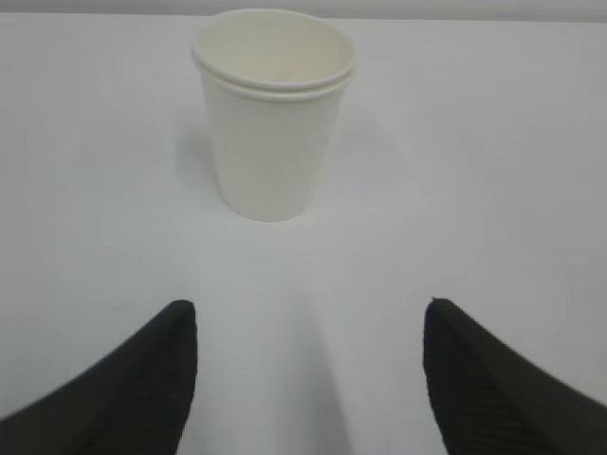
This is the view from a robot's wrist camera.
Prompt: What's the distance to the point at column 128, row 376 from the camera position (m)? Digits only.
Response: 0.083

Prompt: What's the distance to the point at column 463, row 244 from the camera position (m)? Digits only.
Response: 0.250

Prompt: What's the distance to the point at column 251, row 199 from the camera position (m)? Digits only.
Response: 0.237

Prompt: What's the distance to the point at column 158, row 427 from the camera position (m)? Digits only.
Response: 0.093

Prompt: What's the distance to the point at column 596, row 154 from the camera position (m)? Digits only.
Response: 0.325

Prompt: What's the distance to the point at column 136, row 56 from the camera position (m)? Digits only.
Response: 0.355

